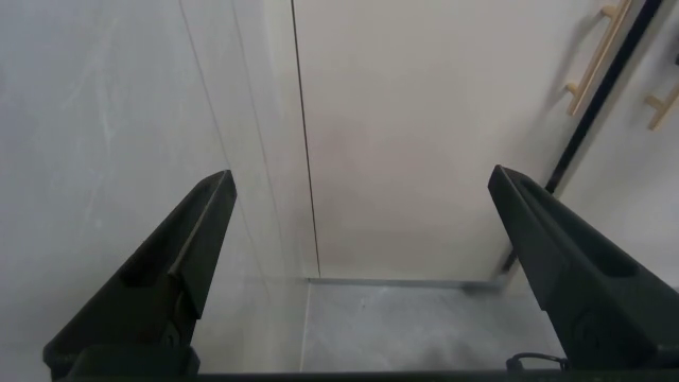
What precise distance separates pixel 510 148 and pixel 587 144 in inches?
4.46

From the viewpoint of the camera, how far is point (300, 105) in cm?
41.4

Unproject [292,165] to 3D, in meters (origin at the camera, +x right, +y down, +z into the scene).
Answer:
(-0.064, -0.042, 0.487)

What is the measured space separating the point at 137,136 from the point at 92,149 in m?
0.03

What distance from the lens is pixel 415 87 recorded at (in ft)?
1.28

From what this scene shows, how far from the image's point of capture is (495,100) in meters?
0.40

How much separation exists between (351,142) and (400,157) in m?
0.07

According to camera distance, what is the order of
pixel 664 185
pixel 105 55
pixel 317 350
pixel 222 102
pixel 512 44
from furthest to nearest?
1. pixel 317 350
2. pixel 664 185
3. pixel 512 44
4. pixel 222 102
5. pixel 105 55

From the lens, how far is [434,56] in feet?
1.19

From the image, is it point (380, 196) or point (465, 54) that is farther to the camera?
point (380, 196)

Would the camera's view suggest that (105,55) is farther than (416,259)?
No

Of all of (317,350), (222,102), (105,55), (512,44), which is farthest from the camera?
(317,350)

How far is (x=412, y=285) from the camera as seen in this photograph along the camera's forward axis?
0.80m

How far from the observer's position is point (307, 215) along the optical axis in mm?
564

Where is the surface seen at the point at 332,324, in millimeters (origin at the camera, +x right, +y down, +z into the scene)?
(-12, 280, 750)

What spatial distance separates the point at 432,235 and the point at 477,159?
17.4cm

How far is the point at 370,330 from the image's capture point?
0.73m

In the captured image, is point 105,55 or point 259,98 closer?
point 105,55

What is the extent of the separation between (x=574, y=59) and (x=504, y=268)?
1.444ft

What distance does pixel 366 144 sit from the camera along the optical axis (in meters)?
0.45

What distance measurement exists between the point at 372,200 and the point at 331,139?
13.0cm

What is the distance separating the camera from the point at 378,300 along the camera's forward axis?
77.7 centimetres

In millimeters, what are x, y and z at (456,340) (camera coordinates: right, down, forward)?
(243, 297, 706)
